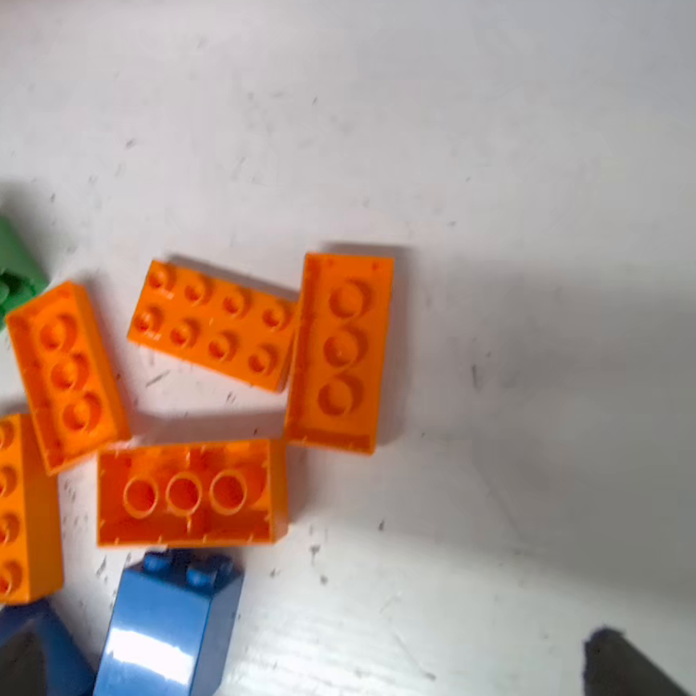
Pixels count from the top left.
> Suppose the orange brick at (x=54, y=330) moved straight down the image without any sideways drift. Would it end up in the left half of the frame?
yes
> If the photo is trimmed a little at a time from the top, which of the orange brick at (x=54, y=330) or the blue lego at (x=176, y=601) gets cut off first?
the orange brick
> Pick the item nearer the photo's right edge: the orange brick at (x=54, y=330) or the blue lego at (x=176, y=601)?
the blue lego
